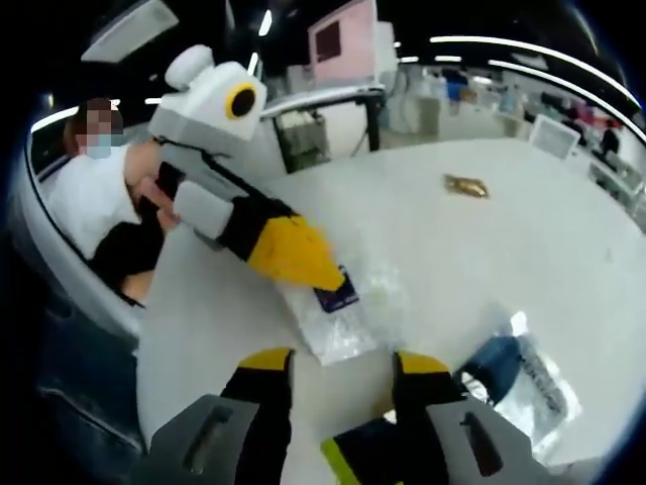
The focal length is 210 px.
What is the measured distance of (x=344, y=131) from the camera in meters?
1.479

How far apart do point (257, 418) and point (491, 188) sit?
0.360m

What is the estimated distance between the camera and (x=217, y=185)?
0.289 feet

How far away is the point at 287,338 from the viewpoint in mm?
137

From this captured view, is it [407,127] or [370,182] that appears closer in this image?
[370,182]

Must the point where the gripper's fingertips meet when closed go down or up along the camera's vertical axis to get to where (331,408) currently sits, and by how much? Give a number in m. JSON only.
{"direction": "down", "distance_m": 0.034}

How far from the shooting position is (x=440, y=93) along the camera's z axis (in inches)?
74.04

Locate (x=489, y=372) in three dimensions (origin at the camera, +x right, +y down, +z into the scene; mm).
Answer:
(95, 74, 93)

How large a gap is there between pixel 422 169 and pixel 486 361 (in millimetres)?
295

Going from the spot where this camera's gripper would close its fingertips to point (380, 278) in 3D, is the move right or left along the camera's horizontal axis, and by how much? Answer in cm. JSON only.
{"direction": "right", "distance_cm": 2.3}

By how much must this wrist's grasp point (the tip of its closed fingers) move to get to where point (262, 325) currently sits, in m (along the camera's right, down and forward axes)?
(-0.066, -0.001, 0.019)

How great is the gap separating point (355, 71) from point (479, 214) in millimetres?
402

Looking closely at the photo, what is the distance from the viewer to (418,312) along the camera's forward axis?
13.9 centimetres

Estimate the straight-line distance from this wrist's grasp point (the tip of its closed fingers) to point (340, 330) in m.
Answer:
0.011

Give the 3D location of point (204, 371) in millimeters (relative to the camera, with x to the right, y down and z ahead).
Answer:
(-98, 88, 119)

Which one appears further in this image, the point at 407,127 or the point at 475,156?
the point at 407,127

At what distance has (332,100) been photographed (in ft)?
1.086

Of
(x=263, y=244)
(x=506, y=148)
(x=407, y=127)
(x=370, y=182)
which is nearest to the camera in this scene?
(x=263, y=244)

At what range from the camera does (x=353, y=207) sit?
0.244 meters

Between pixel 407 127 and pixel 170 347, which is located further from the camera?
pixel 407 127

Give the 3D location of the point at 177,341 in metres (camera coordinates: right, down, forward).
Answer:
(-0.140, 0.078, 0.138)

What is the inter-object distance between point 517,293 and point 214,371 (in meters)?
0.245

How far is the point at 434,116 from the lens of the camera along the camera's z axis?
92.66 inches

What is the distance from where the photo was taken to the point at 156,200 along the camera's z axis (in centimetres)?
11.2

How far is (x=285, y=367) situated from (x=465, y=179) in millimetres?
329

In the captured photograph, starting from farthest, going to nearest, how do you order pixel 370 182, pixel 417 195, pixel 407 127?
pixel 407 127
pixel 370 182
pixel 417 195

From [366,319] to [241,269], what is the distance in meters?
0.128
